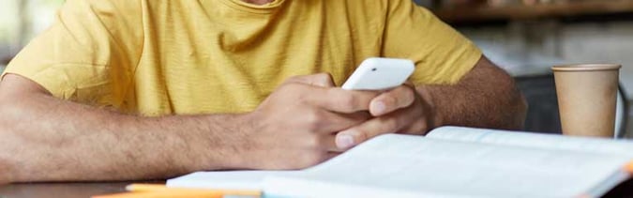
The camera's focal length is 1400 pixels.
Hey, how wide's the brown paper coffee cup at x=587, y=99, in m? Tell me briefly.
The brown paper coffee cup at x=587, y=99 is roughly 0.10m across.
Estimate depth: the brown paper coffee cup at x=587, y=99. In m, please. Tell me briefly.
The range from the camera to the brown paper coffee cup at x=587, y=99 is 1.91m.
